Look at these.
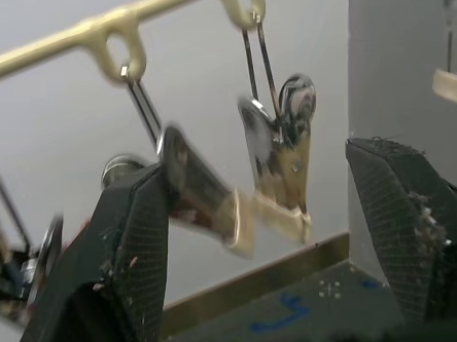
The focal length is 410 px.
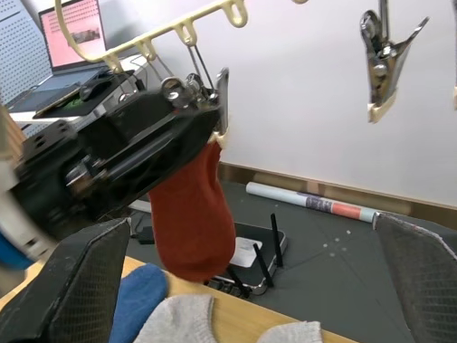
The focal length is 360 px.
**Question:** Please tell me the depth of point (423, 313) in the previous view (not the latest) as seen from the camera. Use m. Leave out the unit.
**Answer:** 0.070

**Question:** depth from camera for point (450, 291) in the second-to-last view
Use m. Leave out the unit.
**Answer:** 0.067

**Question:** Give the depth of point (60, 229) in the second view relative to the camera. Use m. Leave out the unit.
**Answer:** 0.165

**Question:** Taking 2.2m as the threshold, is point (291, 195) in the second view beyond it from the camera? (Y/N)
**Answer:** N

